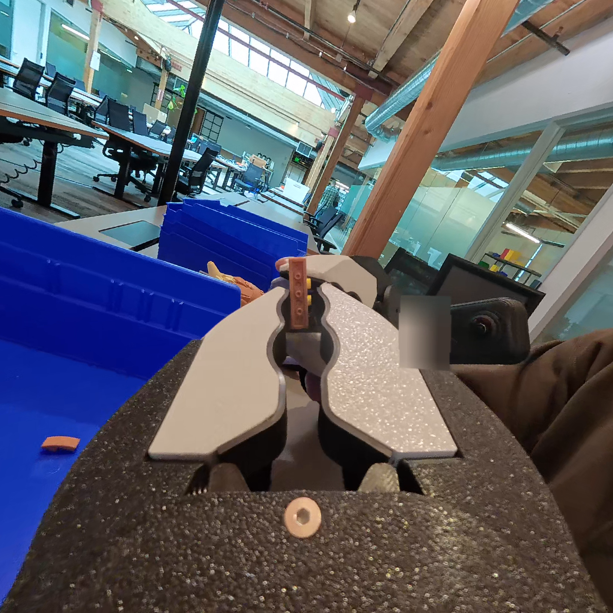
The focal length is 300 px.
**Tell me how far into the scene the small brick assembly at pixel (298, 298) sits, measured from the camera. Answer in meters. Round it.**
0.13 m

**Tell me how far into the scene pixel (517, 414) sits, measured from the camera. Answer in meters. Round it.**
0.36 m

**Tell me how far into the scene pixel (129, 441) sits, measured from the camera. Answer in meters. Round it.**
0.07 m

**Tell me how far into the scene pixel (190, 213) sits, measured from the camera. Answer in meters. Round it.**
0.69 m

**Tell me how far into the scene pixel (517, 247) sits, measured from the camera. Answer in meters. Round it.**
4.69 m

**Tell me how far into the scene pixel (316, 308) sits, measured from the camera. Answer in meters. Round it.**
0.13 m

